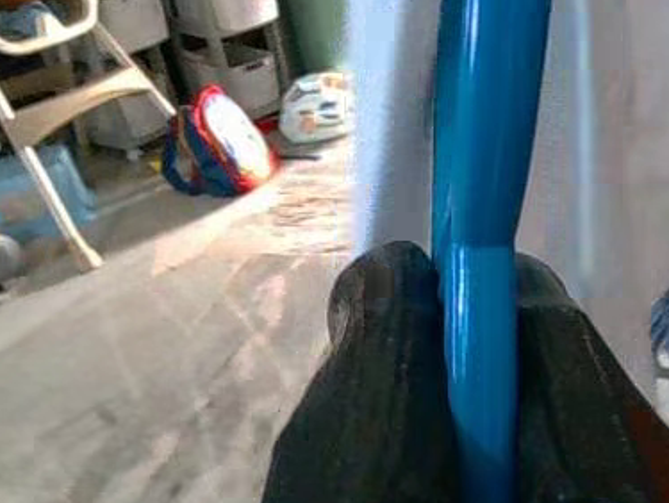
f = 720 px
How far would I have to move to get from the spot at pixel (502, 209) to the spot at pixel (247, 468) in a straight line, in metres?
1.12 metres
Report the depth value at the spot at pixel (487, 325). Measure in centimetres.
7 centimetres
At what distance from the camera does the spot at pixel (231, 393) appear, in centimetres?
128 centimetres
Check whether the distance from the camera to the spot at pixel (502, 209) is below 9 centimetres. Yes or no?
yes
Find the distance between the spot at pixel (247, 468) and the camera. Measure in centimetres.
113 centimetres
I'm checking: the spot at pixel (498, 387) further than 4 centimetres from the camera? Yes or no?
yes
